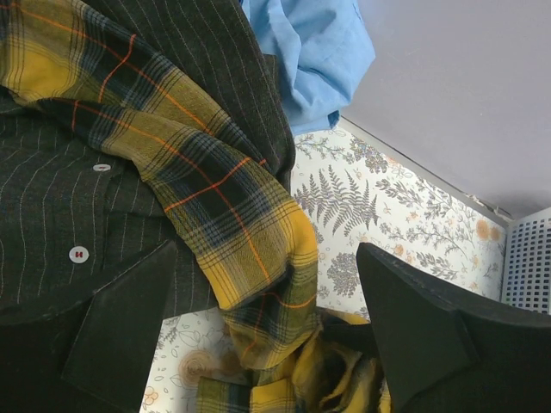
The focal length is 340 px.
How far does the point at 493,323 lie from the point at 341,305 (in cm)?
42.1

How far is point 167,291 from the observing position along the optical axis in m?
0.141

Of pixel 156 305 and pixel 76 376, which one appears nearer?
pixel 76 376

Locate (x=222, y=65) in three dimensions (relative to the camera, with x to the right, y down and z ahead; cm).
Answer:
(-3.2, -9.9, 23.2)

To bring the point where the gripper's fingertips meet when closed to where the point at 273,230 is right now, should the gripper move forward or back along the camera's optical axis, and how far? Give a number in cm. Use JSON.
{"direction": "forward", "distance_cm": 9.4}

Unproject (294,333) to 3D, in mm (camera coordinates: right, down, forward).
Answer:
(22, 106, 287)

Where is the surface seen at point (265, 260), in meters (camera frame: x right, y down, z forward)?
(-0.002, 0.037, 0.245)

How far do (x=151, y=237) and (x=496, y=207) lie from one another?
2.367ft

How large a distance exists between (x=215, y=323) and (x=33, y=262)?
0.700 ft

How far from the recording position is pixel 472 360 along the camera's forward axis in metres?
0.066

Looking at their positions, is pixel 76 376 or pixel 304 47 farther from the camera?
pixel 304 47

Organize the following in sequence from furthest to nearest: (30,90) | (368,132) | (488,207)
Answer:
1. (488,207)
2. (368,132)
3. (30,90)

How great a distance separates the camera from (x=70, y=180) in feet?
0.732

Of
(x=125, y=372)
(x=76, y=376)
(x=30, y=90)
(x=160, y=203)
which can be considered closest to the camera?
(x=76, y=376)

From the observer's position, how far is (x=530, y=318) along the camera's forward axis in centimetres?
6.8

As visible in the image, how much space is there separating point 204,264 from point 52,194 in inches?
4.18

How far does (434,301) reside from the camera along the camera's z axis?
8.3 cm

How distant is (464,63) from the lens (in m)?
0.394

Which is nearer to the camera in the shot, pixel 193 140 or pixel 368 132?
pixel 193 140

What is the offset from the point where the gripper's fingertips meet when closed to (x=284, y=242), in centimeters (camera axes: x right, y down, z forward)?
(1.3, 0.6, 10.0)

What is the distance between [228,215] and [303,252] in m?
0.068

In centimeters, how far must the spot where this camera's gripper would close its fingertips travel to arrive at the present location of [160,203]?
11.1

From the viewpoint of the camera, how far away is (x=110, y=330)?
90 mm

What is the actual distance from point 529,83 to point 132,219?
0.467 meters

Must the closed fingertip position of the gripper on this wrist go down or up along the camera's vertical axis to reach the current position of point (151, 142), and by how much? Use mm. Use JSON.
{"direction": "up", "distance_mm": 65}

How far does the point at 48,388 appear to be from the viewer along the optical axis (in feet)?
0.220

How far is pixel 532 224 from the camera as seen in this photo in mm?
620
